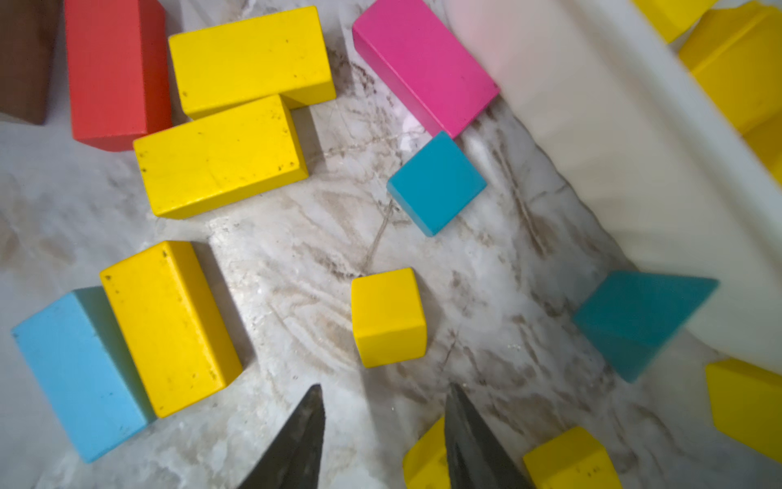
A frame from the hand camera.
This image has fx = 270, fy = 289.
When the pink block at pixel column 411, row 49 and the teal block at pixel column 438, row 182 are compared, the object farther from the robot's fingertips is the pink block.
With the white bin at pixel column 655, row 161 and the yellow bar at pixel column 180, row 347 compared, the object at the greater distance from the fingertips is the white bin.
